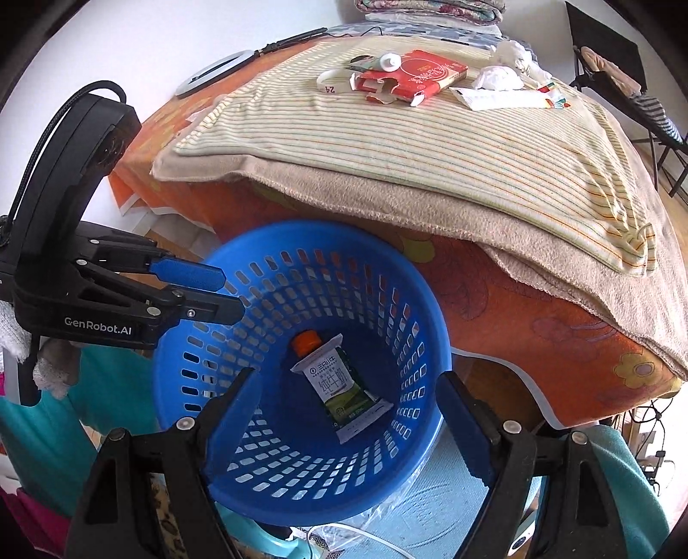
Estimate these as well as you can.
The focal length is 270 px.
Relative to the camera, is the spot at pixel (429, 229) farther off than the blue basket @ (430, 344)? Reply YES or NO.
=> NO
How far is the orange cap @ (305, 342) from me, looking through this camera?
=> approximately 412 millimeters
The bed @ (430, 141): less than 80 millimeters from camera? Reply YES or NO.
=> NO
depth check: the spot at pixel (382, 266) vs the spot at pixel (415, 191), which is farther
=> the spot at pixel (382, 266)
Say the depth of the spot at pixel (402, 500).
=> approximately 318 millimeters
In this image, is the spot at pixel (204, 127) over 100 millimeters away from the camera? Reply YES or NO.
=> YES
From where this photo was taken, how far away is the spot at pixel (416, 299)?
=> approximately 193 millimeters
